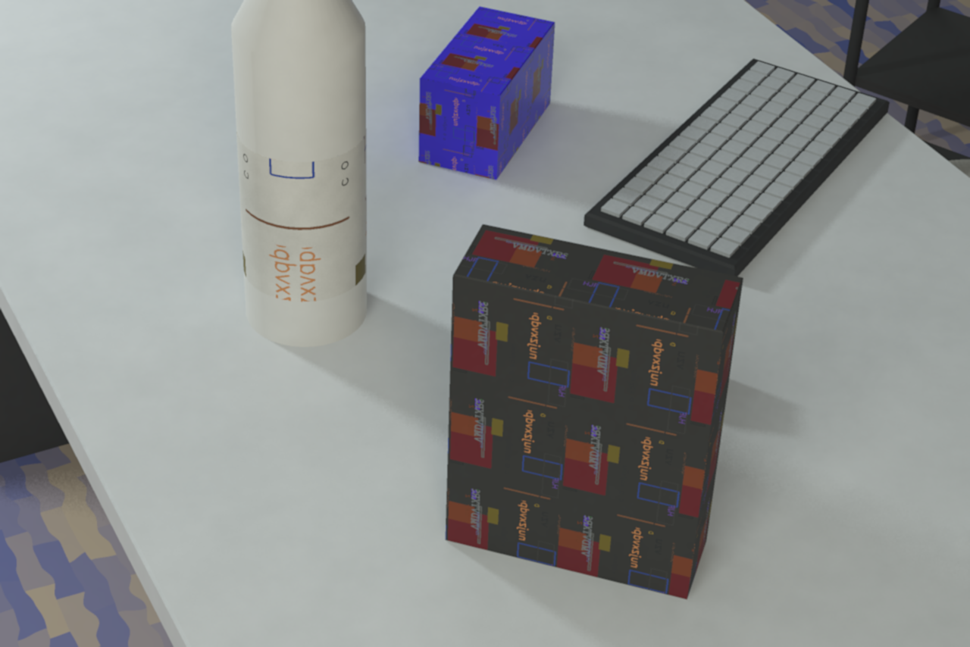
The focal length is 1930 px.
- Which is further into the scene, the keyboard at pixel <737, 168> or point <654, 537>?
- The keyboard at pixel <737, 168>.
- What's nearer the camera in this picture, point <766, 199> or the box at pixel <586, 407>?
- The box at pixel <586, 407>.
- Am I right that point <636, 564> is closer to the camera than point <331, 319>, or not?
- Yes.
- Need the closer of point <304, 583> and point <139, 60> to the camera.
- Point <304, 583>.
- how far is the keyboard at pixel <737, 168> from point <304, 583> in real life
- 56.1 centimeters.
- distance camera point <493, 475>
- 117.2 centimeters.
